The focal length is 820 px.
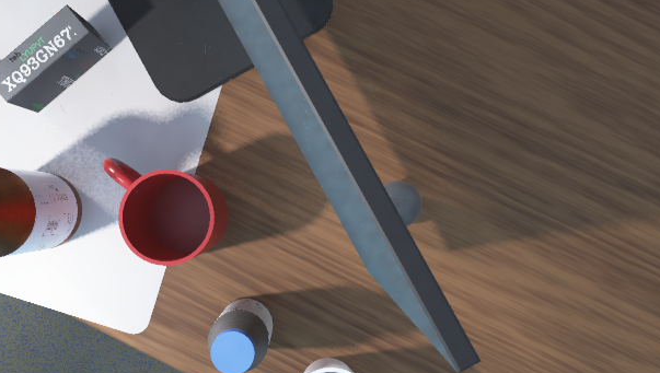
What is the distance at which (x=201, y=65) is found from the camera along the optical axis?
69.3 centimetres

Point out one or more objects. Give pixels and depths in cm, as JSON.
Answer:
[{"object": "bottle", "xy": [241, 336], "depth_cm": 55.9}, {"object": "box", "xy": [48, 61], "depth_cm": 62.3}]

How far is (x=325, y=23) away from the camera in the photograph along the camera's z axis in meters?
0.70

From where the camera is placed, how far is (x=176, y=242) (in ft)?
2.28

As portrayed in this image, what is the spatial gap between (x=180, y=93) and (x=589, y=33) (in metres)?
0.35

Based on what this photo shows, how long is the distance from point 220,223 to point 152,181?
0.206ft

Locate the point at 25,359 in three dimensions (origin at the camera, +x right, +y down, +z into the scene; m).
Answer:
(-0.512, 0.291, 1.351)

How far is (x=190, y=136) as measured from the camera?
70.1 cm

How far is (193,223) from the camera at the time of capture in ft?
2.28

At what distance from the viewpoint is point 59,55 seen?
0.62 metres

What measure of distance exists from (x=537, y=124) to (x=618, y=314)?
0.17 meters

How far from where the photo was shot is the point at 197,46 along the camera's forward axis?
0.69 metres

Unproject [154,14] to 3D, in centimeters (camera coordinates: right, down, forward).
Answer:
(-15.0, -14.7, 69.2)

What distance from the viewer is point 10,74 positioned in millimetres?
622
